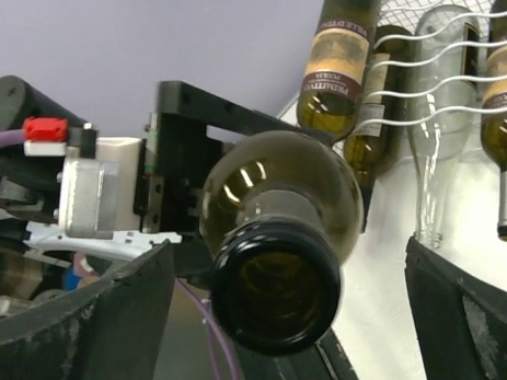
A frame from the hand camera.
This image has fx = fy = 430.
Which way should a virtual pan shift the view, right or left, so that the labelled bottle at <366, 148> drifts toward the centre?
A) left B) right

B)

Say someone nudges the labelled bottle at <366, 148> straight toward the middle of the picture. Would it slide right or left?
A) left B) right

A)

